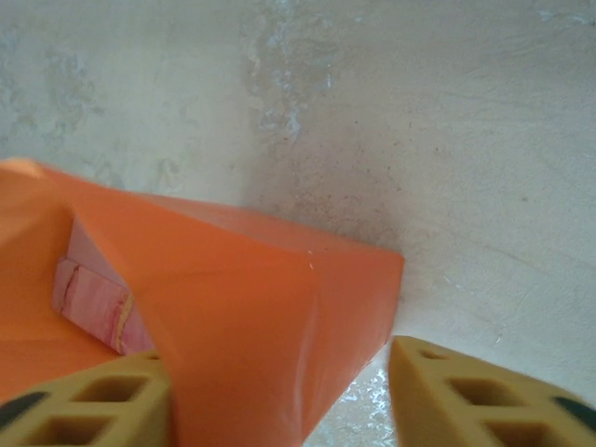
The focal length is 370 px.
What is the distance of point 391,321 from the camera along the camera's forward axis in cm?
25.6

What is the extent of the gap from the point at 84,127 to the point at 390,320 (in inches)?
16.13

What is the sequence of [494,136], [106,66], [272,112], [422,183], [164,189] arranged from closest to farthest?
[494,136] → [422,183] → [272,112] → [164,189] → [106,66]

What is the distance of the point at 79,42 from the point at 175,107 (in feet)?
0.605

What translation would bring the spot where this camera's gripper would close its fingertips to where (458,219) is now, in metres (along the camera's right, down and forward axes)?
(0.106, -0.035, 0.145)

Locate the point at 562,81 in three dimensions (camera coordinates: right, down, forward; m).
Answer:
(0.152, -0.079, 0.207)

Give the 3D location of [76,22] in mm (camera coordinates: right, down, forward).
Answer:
(-259, -234, 429)

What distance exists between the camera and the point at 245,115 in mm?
317

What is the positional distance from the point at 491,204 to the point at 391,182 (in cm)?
6.5

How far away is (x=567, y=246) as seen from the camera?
8.30 inches

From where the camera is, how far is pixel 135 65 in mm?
383

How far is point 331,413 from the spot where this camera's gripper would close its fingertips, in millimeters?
237

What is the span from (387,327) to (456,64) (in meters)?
0.178

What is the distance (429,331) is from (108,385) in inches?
8.91

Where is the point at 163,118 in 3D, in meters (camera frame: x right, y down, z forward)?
(-0.133, -0.103, 0.368)

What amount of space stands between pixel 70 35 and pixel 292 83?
12.82 inches

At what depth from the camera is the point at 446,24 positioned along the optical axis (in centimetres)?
23.4

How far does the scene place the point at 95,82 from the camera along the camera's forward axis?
0.419 m

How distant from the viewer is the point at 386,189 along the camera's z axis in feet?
0.856

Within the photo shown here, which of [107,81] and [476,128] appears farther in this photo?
[107,81]

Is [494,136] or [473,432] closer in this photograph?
[473,432]

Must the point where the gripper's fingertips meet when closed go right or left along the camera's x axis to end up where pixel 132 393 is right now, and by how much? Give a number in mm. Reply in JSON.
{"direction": "left", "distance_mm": 34}

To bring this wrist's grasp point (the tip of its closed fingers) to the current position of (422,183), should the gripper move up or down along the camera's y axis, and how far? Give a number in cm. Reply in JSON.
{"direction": "up", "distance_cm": 5.9}

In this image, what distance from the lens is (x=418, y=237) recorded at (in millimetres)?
252

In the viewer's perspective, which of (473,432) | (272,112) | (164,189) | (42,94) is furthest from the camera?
(42,94)

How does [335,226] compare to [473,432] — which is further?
[335,226]

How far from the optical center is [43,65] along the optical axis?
1.543 ft
